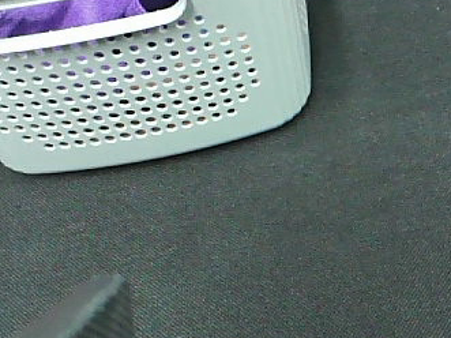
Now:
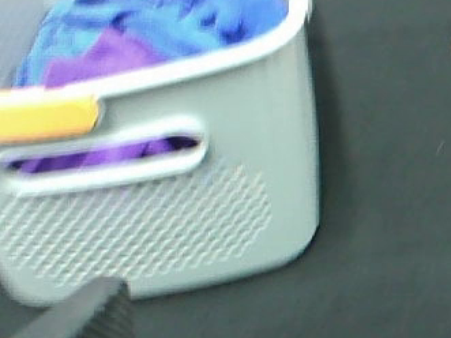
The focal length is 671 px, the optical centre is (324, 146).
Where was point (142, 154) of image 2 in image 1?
[121, 17]
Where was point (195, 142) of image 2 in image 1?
[173, 1]
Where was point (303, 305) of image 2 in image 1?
[297, 168]
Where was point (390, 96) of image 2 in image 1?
out of view
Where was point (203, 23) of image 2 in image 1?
out of view
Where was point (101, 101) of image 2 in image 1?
out of view
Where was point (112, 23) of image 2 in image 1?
out of view
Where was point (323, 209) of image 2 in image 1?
[316, 74]
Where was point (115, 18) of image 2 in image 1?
out of view
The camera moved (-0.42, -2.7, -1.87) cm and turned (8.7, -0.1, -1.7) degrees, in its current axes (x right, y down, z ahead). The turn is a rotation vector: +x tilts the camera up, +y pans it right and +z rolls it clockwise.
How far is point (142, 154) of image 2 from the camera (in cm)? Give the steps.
In image 1: (121, 17)
Lens distortion: small
Corrected for the turn = (121, 17) rotated by (-8.7, 0.1, 1.7) degrees = (128, 115)
Shift in y = 115 - 154 = -39 px
Pixels from centre = 115 - 146 = -31 px
Depth = (focal length * move down - pixels from centre * move ahead) / shift = (671 * (-2.7) - (-31) * (-1.87)) / (-39) = (-1811.7 - 57.97) / (-39) = -1869.67 / (-39) = 47.9 cm
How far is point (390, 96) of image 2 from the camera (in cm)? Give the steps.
In image 1: out of view, so can't triangulate
Depth by eye ~ 63.2 cm
